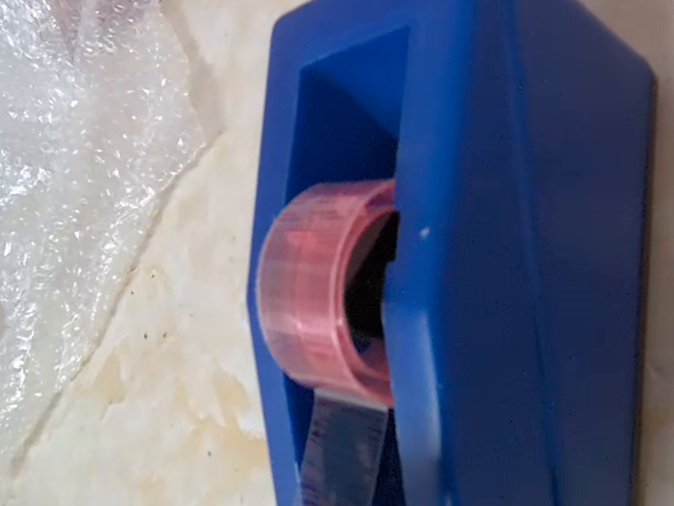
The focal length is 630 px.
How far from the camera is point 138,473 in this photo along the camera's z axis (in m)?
0.312

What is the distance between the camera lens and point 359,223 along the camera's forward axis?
103 millimetres

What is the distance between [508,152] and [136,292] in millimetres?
283

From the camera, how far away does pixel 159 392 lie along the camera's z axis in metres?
0.309

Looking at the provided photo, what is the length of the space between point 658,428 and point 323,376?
76 millimetres

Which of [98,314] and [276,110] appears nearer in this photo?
[276,110]

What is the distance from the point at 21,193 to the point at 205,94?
19.1 cm

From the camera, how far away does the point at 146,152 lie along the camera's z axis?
347mm

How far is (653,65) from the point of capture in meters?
0.143

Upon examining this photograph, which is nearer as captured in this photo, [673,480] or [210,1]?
[673,480]

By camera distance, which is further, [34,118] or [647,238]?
[34,118]

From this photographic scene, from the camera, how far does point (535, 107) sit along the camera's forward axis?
105 mm

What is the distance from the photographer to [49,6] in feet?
1.249

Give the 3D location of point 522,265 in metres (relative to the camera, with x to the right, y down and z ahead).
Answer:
(0.032, 0.002, 0.104)

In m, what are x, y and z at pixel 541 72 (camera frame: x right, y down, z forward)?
(0.036, -0.029, 0.106)

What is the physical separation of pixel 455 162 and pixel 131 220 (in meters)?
0.284

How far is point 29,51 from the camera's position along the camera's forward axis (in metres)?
0.393

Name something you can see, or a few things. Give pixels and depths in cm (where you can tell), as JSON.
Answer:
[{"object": "dispenser", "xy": [534, 206], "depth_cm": 10.4}, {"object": "tape", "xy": [338, 476]}]
